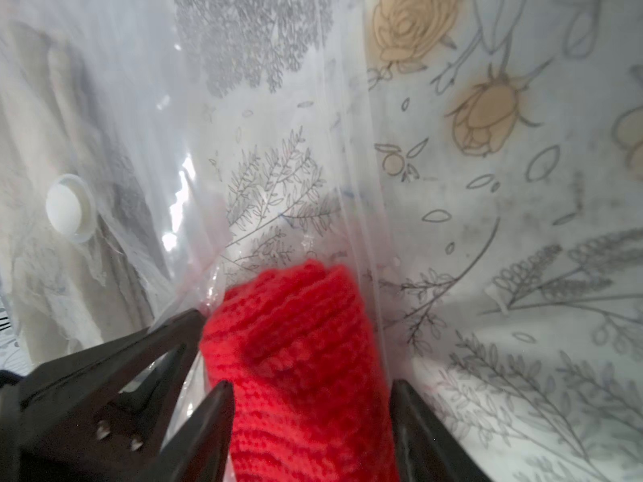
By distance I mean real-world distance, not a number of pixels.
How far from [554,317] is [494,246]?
2.5 centimetres

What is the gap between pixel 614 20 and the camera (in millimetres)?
66

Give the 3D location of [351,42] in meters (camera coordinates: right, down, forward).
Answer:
(0.011, -0.068, 0.100)

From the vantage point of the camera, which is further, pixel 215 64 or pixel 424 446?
pixel 215 64

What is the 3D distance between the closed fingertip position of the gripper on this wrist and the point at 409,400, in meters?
0.033

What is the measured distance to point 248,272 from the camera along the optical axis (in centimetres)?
16.2

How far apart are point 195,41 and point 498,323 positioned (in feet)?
0.625

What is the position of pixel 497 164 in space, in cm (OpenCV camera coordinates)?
(5.3, -2.2, 8.4)

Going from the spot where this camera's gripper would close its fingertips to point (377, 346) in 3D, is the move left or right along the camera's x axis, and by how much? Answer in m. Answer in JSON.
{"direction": "right", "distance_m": 0.027}

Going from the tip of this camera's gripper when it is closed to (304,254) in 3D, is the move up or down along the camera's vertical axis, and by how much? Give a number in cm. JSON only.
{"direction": "up", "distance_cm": 4.5}

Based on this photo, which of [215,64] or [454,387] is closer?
[454,387]

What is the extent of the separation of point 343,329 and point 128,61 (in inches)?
9.10

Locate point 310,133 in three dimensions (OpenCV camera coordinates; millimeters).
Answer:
(-5, -44, 118)

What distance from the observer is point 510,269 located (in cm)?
8.8

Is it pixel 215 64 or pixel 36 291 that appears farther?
pixel 36 291

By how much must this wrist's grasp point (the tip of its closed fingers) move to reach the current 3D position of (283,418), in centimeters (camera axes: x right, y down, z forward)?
(-1.1, 0.9, 0.1)

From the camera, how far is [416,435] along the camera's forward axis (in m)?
0.074

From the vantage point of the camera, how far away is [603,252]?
7.5 centimetres

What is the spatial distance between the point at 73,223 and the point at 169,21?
0.171 m

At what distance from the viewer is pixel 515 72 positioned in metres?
0.078

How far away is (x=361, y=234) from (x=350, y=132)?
0.126ft

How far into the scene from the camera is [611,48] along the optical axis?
0.067 metres

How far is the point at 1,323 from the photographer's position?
0.552 m

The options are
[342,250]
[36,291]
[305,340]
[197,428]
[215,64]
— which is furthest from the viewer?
[36,291]

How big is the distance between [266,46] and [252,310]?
109mm

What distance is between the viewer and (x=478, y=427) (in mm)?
104

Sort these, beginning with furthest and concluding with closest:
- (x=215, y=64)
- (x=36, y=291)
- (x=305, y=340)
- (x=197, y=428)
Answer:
(x=36, y=291) > (x=215, y=64) > (x=305, y=340) > (x=197, y=428)
